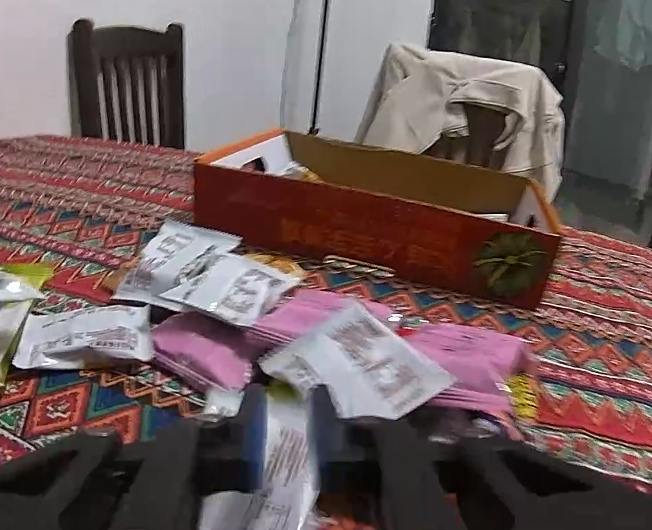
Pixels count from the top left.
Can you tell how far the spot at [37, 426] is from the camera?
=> roughly 21.2 cm
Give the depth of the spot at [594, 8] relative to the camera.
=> roughly 166.8 cm
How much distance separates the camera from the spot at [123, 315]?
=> roughly 28.6 cm
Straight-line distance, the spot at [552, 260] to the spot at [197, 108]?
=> roughly 122.2 cm
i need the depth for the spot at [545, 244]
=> roughly 37.6 cm
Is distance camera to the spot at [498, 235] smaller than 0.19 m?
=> no
